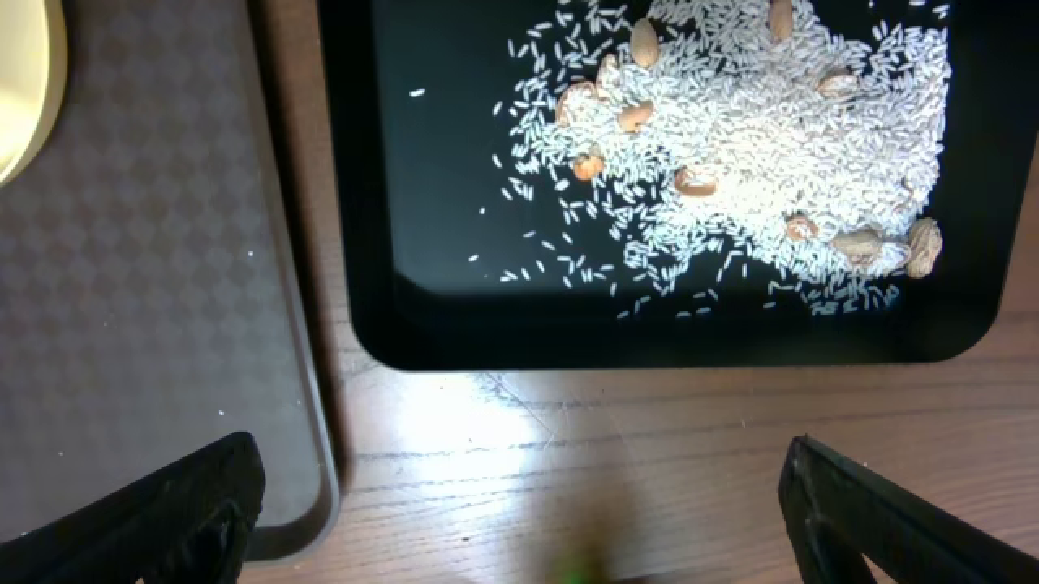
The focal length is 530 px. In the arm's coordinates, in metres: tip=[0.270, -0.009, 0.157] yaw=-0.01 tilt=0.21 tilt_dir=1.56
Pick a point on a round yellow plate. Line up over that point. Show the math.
Round yellow plate: pixel (34, 47)
Where the gripper would land: (516, 286)
Offset right in the picture ≈ -0.208 m
Offset up in the picture ≈ 0.107 m
Picture right, in the arm's axes = (cos(yaw), sin(yaw)) = (cos(-0.01), sin(-0.01)) = (1.000, -0.010)
Picture up, in the arm's axes = (-sin(yaw), cos(yaw)) = (0.010, 1.000)
Move = offset right × picture right + offset up × picture up = -0.208 × (1.000, -0.010) + 0.107 × (0.010, 1.000) = (-0.207, 0.109) m
Goal = tip + move = (0.270, -0.009) + (-0.207, 0.109) = (0.063, 0.100) m
Distance to move = √((-0.207)² + 0.109²) = 0.234 m
Already lined up (within 0.02 m)? 0.234 ≥ 0.02, so no
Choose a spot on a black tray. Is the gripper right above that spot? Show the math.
Black tray: pixel (442, 318)
Where the gripper would land: (516, 286)
Offset right in the picture ≈ -0.037 m
Offset up in the picture ≈ -0.016 m
Picture right, in the arm's axes = (cos(yaw), sin(yaw)) = (cos(-0.01), sin(-0.01)) = (1.000, -0.010)
Picture up, in the arm's axes = (-sin(yaw), cos(yaw)) = (0.010, 1.000)
Move = offset right × picture right + offset up × picture up = -0.037 × (1.000, -0.010) + (-0.016) × (0.010, 1.000) = (-0.037, -0.016) m
Goal = tip + move = (0.270, -0.009) + (-0.037, -0.016) = (0.233, -0.025) m
Distance to move = √((-0.037)² + (-0.016)²) = 0.040 m
Lined up (within 0.02 m)? 0.040 ≥ 0.02, so no
